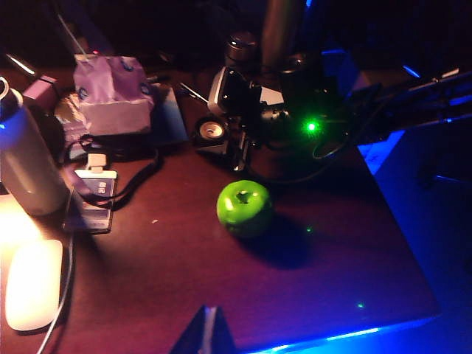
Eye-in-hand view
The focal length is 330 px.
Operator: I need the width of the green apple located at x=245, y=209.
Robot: 7.6cm
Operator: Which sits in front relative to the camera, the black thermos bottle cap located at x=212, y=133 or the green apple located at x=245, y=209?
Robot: the green apple
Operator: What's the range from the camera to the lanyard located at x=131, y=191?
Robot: 52.2cm
